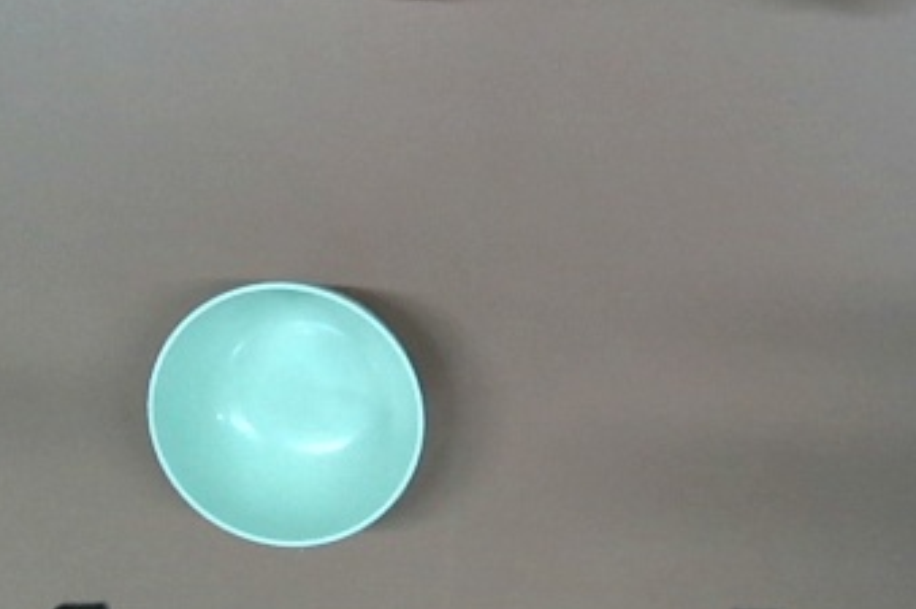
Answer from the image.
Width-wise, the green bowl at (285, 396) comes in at 14 cm.
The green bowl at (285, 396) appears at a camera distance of 56 cm.
